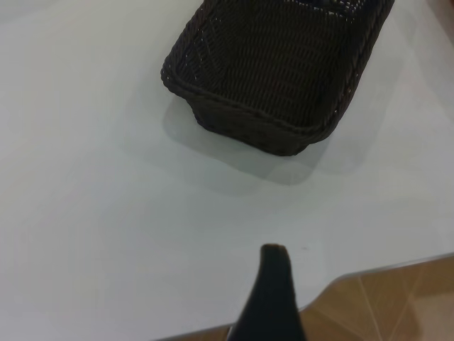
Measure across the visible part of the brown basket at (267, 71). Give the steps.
Physical size ≈ 20.3 cm
Opposite edges: (192, 17), (355, 89)
Apparent size = √((355 - 192)² + (89 - 17)²) = 178 px
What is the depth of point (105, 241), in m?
0.492
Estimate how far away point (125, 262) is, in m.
0.481
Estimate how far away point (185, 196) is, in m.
0.516
